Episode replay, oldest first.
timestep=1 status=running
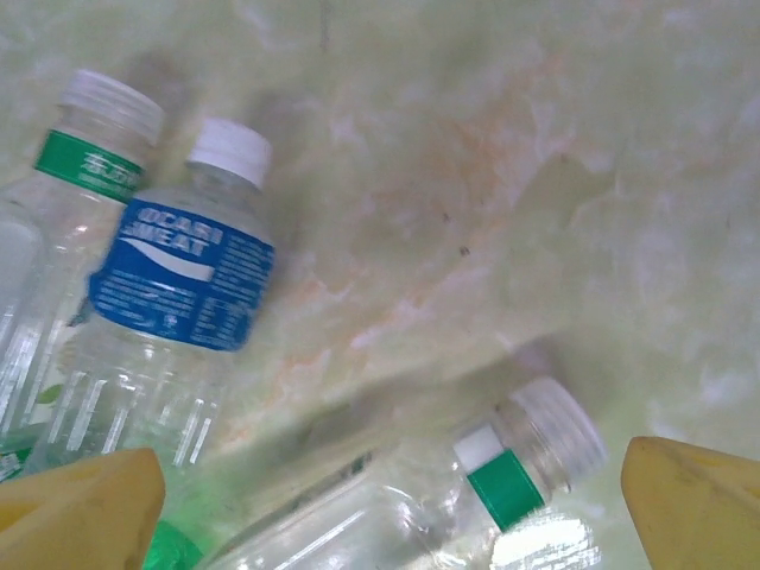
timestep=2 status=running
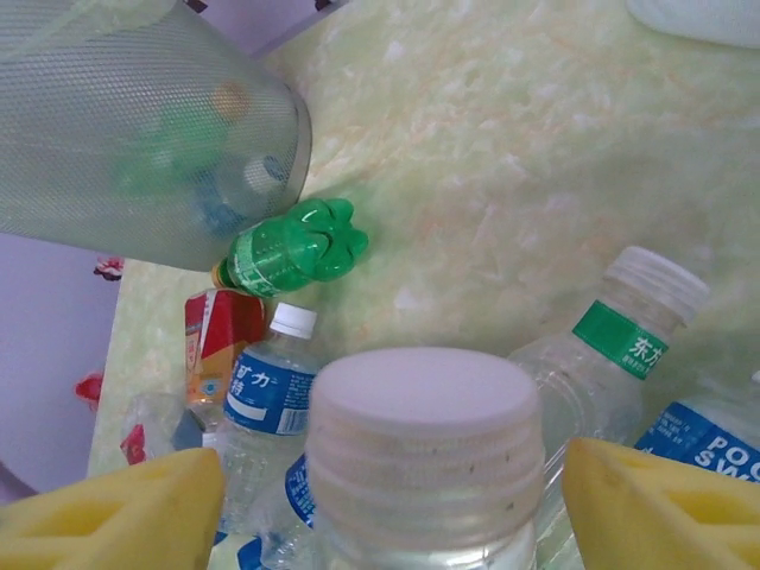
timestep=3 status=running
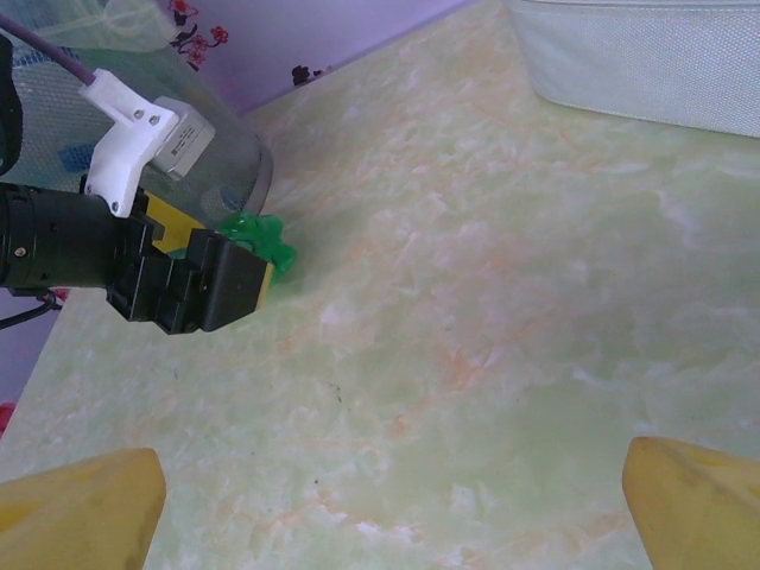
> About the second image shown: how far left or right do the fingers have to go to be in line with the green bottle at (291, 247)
0.067 m to the left
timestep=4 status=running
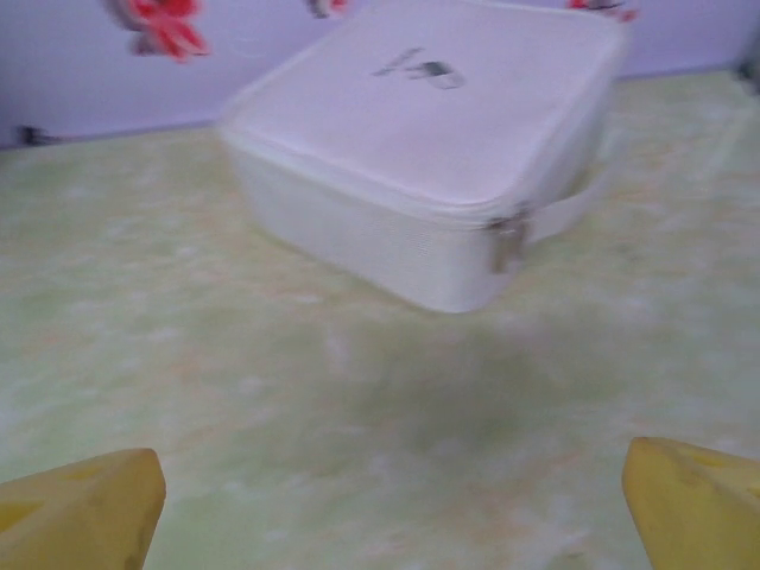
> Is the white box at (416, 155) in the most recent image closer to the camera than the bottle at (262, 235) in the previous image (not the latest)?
yep
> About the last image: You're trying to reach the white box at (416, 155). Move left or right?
right
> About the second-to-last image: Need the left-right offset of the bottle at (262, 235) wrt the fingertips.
0.094 m to the left
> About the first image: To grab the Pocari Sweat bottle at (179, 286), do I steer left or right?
left
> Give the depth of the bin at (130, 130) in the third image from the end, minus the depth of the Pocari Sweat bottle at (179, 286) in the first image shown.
0.141 m
